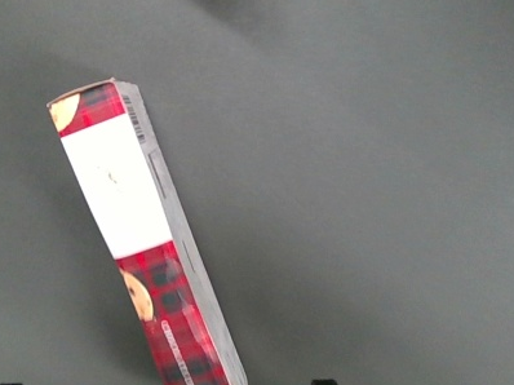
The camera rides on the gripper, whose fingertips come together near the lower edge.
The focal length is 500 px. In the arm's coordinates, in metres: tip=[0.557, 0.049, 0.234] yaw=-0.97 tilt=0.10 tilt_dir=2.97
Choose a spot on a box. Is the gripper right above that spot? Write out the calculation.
Box: pixel (151, 271)
Going straight down, the gripper lands at: (201, 232)
Error right in the image ≈ -0.022 m
Error up in the image ≈ -0.001 m
Image right, in the arm's axes = (cos(yaw), sin(yaw)) = (cos(-0.97), sin(-0.97)) = (0.565, -0.825)
Image up, in the arm's axes = (-sin(yaw), cos(yaw)) = (0.825, 0.565)
Move = error right * image right + error up * image up = -0.022 * (0.565, -0.825) + (-0.001) * (0.825, 0.565) = (-0.013, 0.018) m
Goal = tip + move = (0.557, 0.049) + (-0.013, 0.018) = (0.544, 0.067) m
Distance to move = sqrt((-0.013)^2 + 0.018^2) = 0.022 m
Lined up (within 0.02 m)? 0.022 >= 0.02, so no
